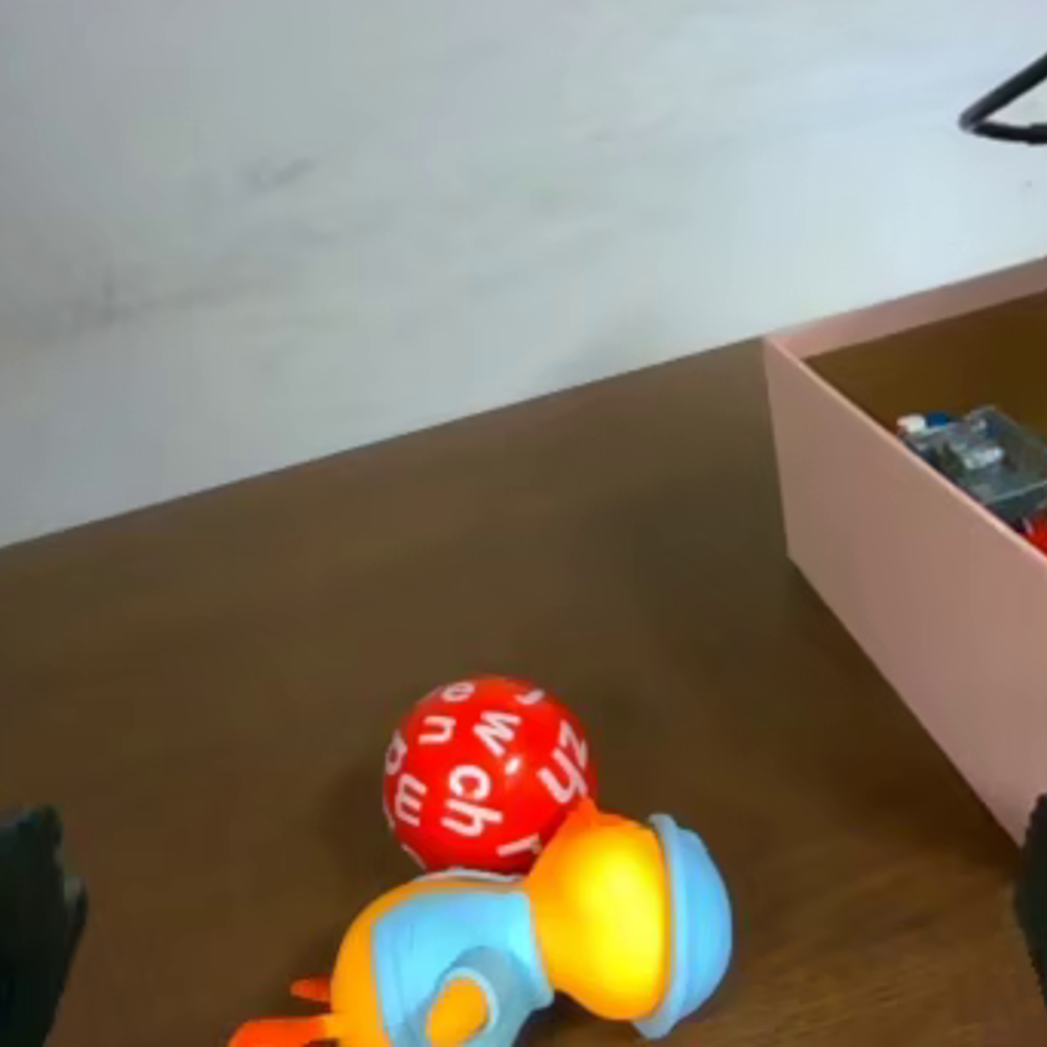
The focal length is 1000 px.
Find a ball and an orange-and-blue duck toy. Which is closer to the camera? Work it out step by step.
Ball: pixel (488, 773), depth ≈ 28.7 cm
Orange-and-blue duck toy: pixel (604, 929), depth ≈ 24.6 cm
Comparison: 24.6 < 28.7
Closer: orange-and-blue duck toy
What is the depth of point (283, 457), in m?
0.637
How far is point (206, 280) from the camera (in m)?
0.579
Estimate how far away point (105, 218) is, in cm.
55.5
